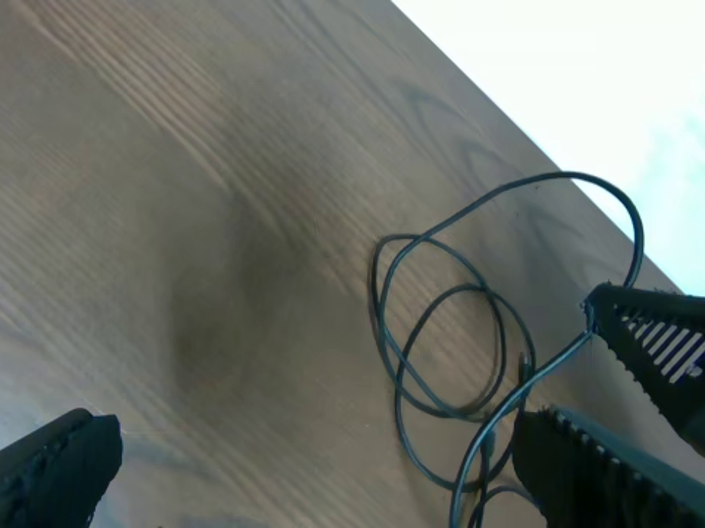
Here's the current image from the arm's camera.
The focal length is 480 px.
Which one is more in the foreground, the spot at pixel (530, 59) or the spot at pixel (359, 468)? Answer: the spot at pixel (359, 468)
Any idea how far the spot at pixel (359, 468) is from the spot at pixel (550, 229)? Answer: 14.5 inches
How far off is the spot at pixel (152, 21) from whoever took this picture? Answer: 16.2 inches
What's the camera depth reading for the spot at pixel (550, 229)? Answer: 23.0 inches
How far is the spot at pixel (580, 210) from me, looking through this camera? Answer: 24.6 inches
